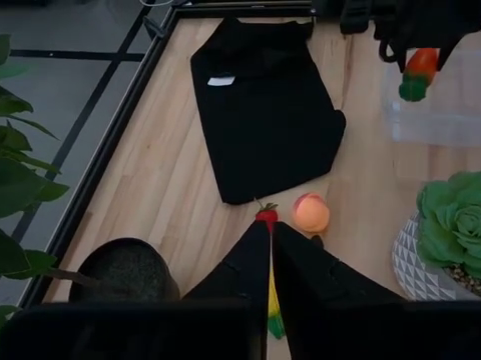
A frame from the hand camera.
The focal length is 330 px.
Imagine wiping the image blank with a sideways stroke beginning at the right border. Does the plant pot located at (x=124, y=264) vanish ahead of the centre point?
No.
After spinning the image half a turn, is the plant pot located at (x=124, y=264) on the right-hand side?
Yes.
